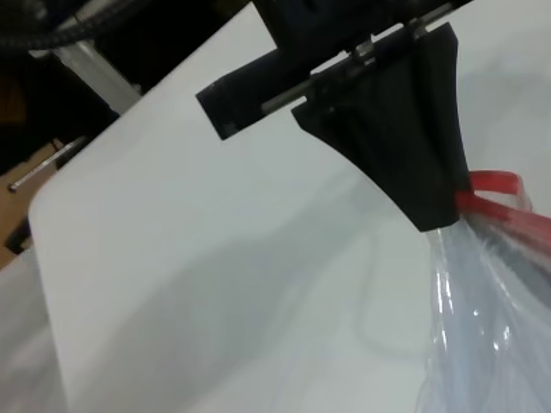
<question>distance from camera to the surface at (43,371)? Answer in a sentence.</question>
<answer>The distance from the camera to the surface at (43,371) is 43.1 inches.</answer>
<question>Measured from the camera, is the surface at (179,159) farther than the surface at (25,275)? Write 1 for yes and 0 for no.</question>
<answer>0</answer>
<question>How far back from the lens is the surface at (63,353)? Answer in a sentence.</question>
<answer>Along the camera's viewing axis, the surface at (63,353) is 24.3 inches out.</answer>
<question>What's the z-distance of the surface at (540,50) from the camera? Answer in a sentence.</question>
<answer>The distance between the lens and the surface at (540,50) is 19.8 inches.</answer>
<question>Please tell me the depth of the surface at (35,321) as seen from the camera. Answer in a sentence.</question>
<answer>From the lens, the surface at (35,321) is about 46.1 inches away.</answer>
